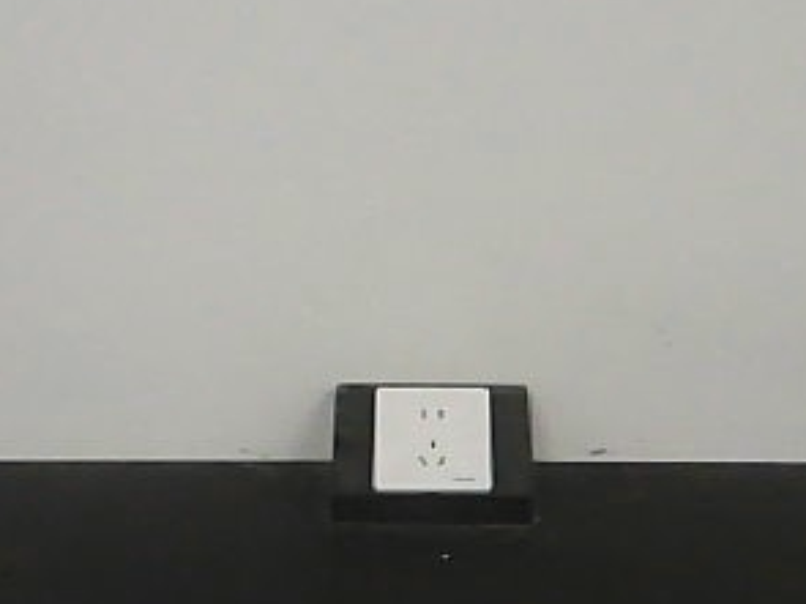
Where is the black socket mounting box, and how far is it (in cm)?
(403, 455), 97.2 cm
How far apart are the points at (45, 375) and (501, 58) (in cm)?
41.6
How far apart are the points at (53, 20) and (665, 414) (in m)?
0.528
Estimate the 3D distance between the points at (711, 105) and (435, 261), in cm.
22.4
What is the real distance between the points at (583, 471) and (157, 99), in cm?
42.1
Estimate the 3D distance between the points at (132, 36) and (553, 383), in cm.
39.5
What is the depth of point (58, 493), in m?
1.012
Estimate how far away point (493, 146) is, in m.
0.946
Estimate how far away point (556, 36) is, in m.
0.916
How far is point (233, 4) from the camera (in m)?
0.905
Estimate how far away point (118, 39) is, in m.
0.914
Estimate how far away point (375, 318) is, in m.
1.005
